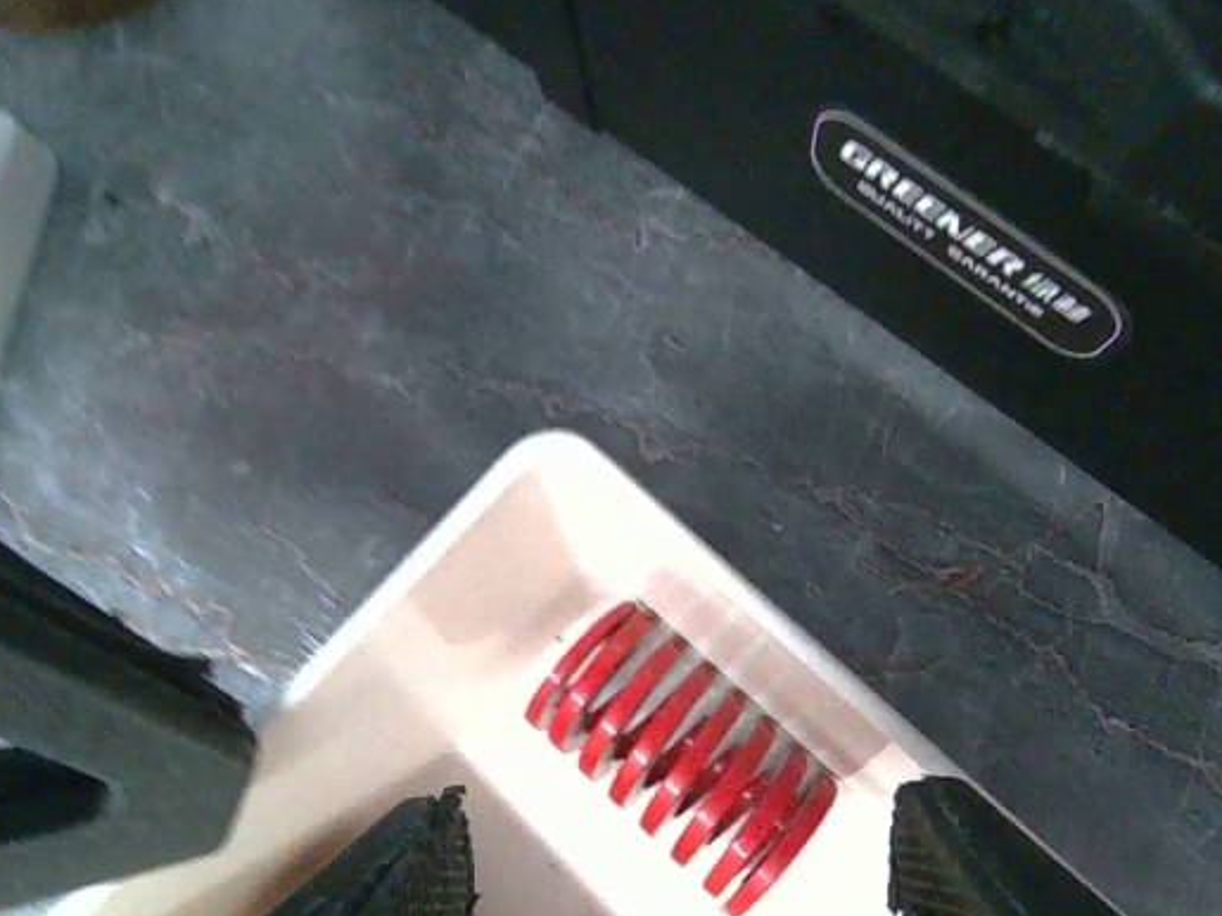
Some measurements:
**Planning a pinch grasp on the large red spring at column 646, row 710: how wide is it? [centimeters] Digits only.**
2.3

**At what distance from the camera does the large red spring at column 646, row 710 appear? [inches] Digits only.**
6.1

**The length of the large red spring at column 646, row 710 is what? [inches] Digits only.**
2.0

